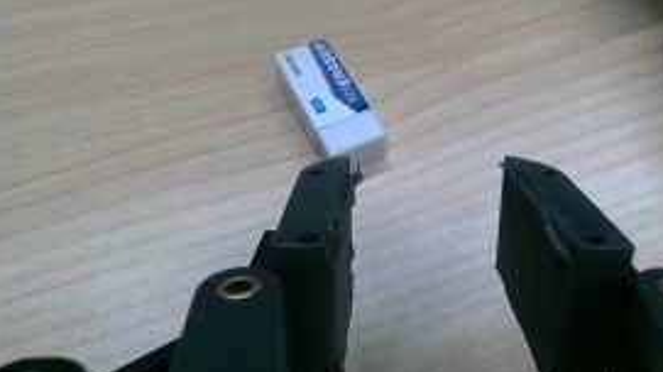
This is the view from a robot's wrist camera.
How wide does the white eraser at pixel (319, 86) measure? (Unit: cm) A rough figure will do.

2 cm.

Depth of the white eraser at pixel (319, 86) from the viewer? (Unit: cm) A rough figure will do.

15 cm.

